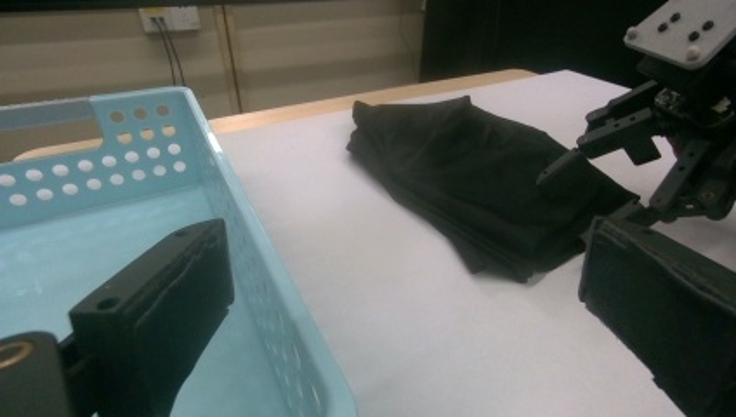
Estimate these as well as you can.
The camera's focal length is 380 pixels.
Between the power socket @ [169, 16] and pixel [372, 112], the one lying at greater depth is the power socket @ [169, 16].
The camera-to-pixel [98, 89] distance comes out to 118 cm.
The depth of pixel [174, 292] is 7 cm.
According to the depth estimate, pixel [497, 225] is 26 cm from the camera.
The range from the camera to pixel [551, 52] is 122 cm.
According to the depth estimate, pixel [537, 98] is 54 cm from the camera.
